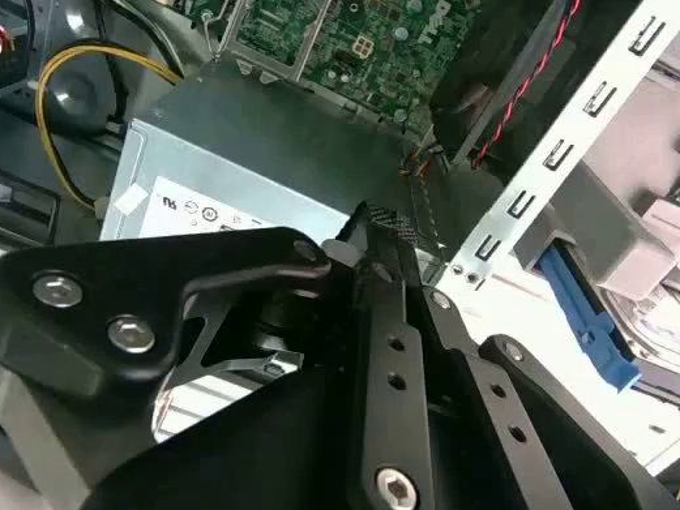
### How far does the spot at (21,375) lie from the point of view of this shot?
(1) 4.6 inches
(2) 2.7 inches
(3) 1.6 inches
(2)

### What's the front-to-back distance from the spot at (403,304) to the spot at (477,136), relative to the camera?
(1) 1.6 inches
(2) 3.3 inches
(2)

### Estimate how far the spot at (477,136) lies from the spot at (648,195) in the physical scene.
(1) 29.7 inches
(2) 16.7 inches
(3) 53.0 inches
(4) 9.3 inches
(4)

### How far into the scene is the spot at (648,195), counting from the camera?
(1) 14.4 inches
(2) 8.2 inches
(1)

### Need depth of the spot at (242,424) from the camera.
(1) 2.8 inches
(2) 23.3 inches
(3) 11.6 inches
(4) 5.7 inches
(1)

### Which would the camera see as farther away: the spot at (199,93) or the spot at (362,299)?
(1) the spot at (199,93)
(2) the spot at (362,299)
(1)

### Estimate the distance that separates the spot at (242,424) and the spot at (199,93).
(1) 1.5 inches
(2) 8.3 inches
(3) 4.7 inches
(4) 2.6 inches
(2)

### What distance separates the spot at (403,304) from the spot at (362,299)?
(1) 0.9 inches
(2) 0.4 inches
(2)

